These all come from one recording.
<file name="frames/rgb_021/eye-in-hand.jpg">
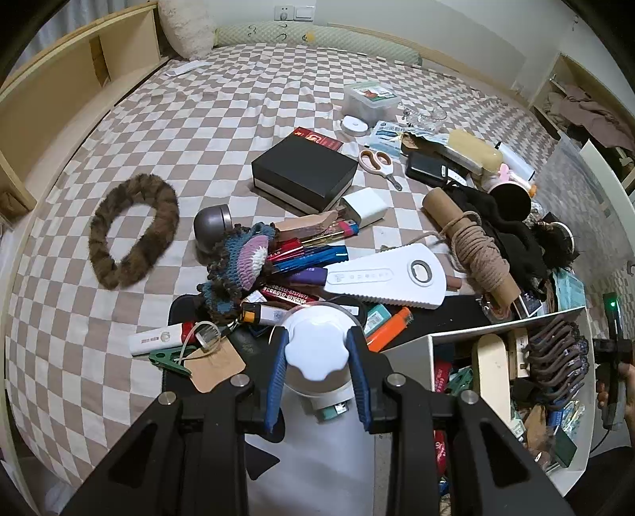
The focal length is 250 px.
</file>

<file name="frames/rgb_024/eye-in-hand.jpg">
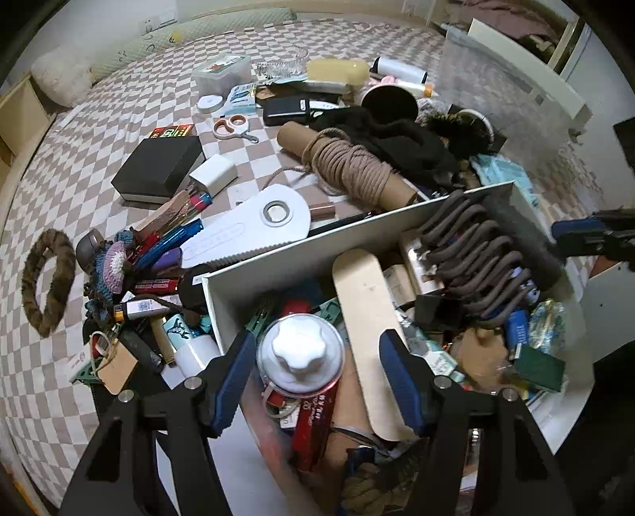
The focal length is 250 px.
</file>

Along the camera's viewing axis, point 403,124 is 27.8 cm out.
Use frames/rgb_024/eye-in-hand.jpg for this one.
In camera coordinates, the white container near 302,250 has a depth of 13.7 cm.
